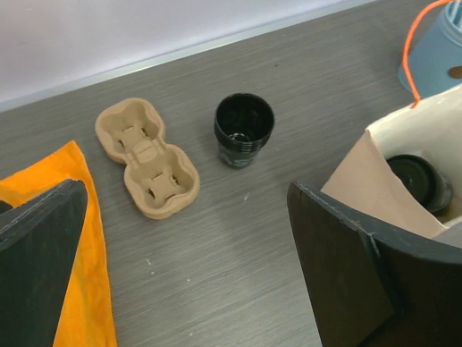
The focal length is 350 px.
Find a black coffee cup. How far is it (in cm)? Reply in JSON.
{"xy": [243, 115], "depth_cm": 57.5}
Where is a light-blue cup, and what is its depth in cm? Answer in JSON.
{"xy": [444, 48], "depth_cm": 59.1}
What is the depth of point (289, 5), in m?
0.782
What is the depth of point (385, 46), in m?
0.747
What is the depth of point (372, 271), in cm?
8.1
